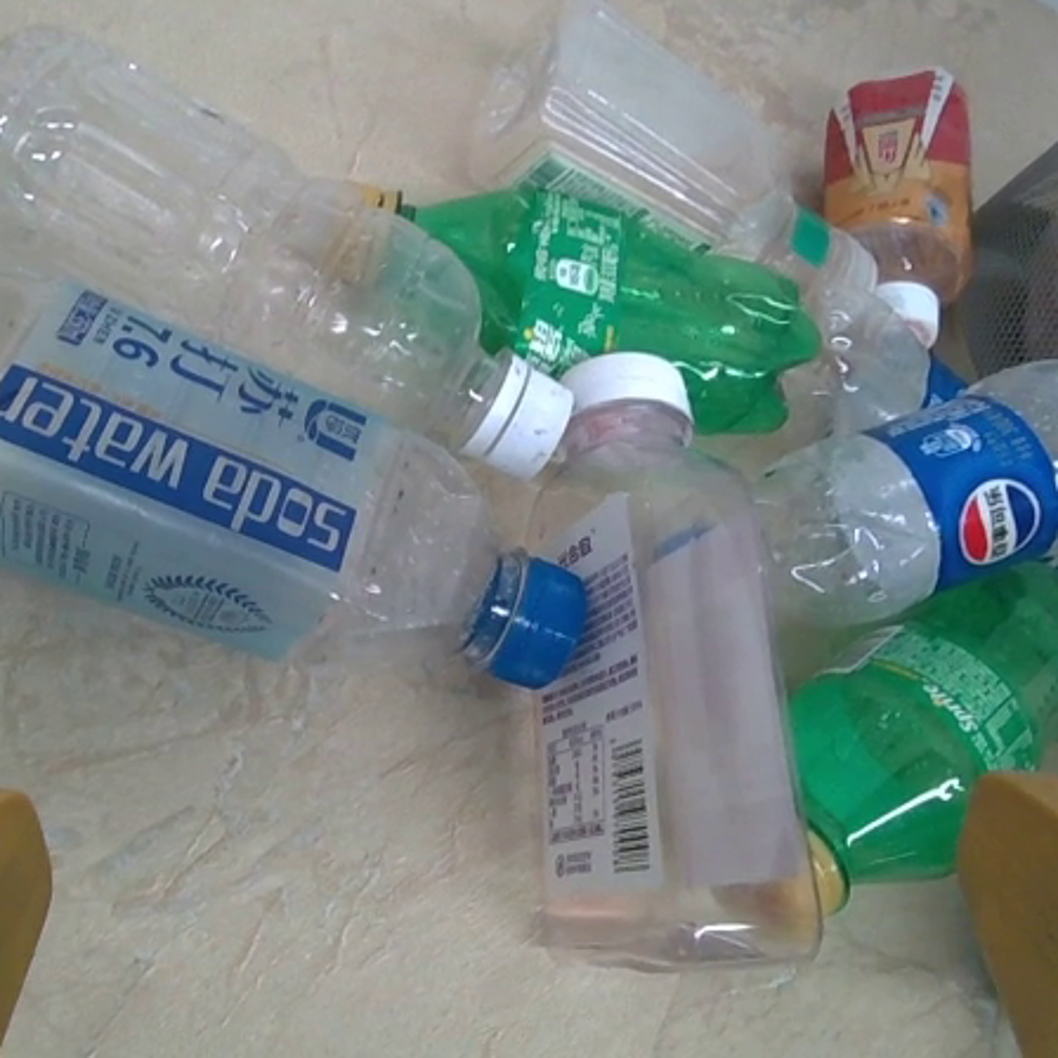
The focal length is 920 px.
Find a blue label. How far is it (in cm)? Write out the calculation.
Location: (976, 456)
Edges: (939, 406), (1011, 560)
Span in the image = √((1011 − 939)² + (560 − 406)²) = 170 px
Physical span ≈ 5.0 cm
Depth = focal length × physical span ÷ span in the image = 920 × 5.0 ÷ 170 = 27.1 cm
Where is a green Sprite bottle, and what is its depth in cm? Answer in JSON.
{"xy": [955, 693], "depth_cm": 25.5}
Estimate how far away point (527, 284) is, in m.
0.28
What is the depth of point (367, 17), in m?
0.35
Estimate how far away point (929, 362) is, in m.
0.33
